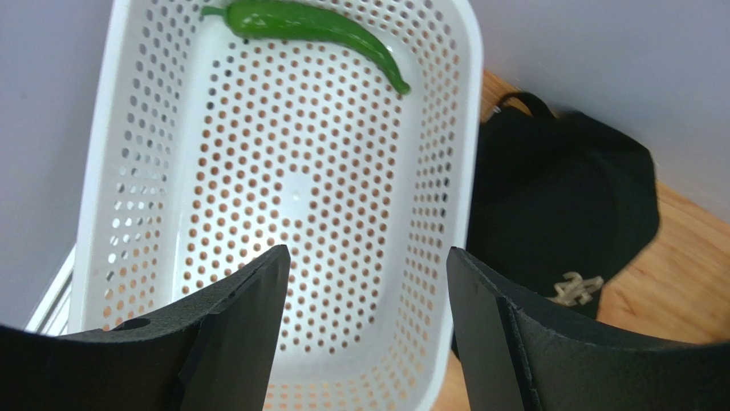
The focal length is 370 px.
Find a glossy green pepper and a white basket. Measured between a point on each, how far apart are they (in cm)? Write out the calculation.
Glossy green pepper: pixel (259, 19), depth ~ 28.7 cm
White basket: pixel (262, 149), depth ~ 31.7 cm
Offset in the image plane ~ 9.7 cm
Depth offset = 31.7 - 28.7 = 3.0 cm
Distance = sqrt(offset in the image plane**2 + depth offset**2) = sqrt(9.7**2 + 3.0**2) = 10.2 cm
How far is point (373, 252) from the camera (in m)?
0.334
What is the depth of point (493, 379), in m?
0.093
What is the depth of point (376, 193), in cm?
33.8
